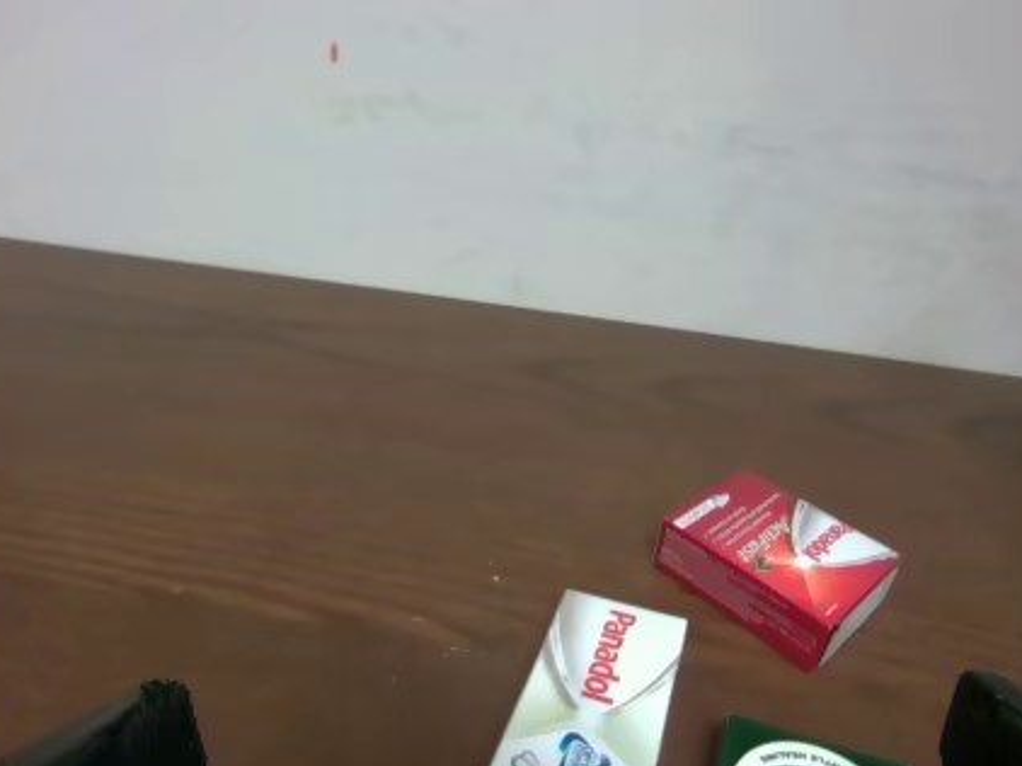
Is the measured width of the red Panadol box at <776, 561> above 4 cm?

yes

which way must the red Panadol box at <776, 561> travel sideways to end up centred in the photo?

left

